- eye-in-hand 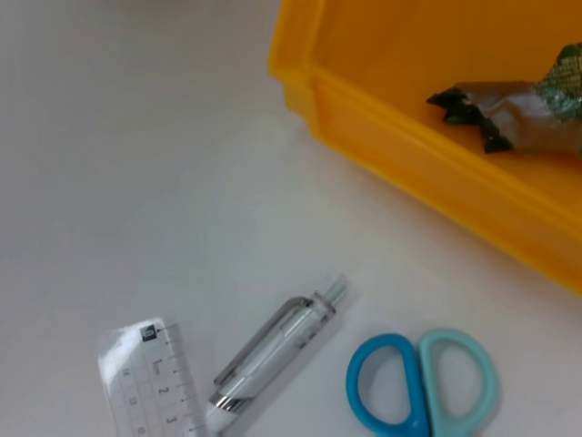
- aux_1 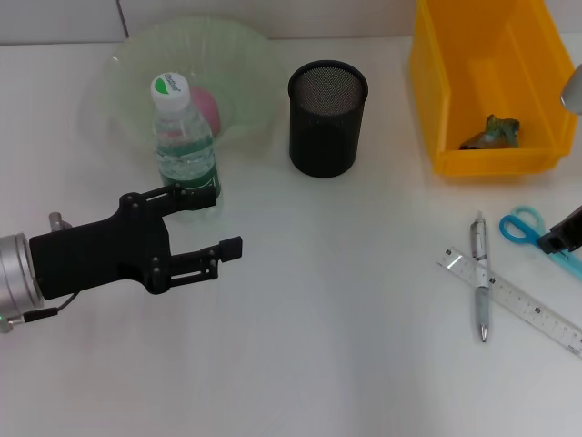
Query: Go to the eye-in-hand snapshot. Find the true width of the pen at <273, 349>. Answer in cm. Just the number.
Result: 1.6
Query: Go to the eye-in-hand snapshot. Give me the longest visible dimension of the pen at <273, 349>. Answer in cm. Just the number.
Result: 6.9
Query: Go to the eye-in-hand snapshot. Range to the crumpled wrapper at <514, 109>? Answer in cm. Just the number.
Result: 20.6
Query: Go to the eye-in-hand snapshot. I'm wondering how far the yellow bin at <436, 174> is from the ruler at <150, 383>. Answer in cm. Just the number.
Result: 12.2
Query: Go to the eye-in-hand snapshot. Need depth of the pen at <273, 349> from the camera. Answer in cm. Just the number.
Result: 19.7
